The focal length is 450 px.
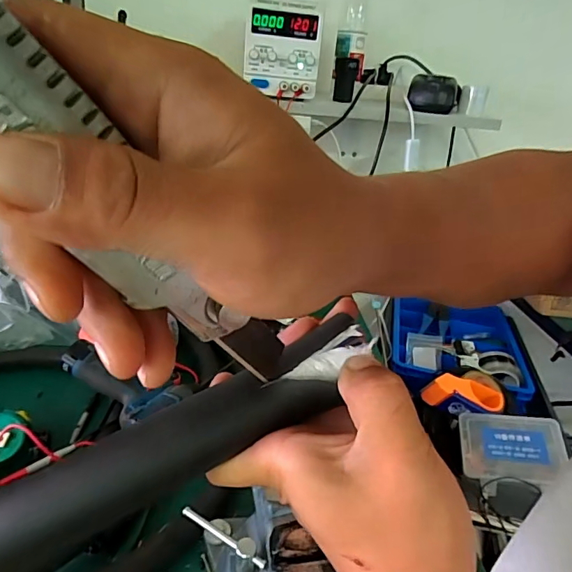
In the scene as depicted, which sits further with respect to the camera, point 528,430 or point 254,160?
point 528,430

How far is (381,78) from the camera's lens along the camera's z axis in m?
1.023

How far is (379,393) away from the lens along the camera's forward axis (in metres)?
0.171

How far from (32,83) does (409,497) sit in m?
0.166

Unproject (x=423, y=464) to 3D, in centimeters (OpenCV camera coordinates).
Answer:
(4.9, 6.4, 16.3)

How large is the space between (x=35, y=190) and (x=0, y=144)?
1.1 cm

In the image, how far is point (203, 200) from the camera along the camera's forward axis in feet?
0.339

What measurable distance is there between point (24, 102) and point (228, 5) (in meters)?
1.133

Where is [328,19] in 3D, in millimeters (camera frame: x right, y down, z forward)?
(104, -646, 1103)

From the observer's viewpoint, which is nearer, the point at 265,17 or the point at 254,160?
the point at 254,160

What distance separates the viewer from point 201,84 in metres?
0.112

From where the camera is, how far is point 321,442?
0.602 ft

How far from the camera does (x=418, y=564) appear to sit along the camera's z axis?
0.159 metres

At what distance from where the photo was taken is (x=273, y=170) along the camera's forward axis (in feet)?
0.370

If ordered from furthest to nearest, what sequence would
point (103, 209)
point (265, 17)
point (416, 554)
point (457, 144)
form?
point (457, 144), point (265, 17), point (416, 554), point (103, 209)

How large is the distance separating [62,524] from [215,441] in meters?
0.064

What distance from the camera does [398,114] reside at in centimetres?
84.5

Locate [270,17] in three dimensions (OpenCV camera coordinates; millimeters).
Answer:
(-25, -436, 739)

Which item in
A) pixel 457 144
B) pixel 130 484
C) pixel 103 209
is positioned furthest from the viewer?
pixel 457 144

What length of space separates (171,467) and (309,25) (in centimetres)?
75.6

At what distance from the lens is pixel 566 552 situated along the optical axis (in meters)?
0.227

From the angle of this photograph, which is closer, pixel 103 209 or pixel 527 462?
pixel 103 209

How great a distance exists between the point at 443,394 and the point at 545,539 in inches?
24.64
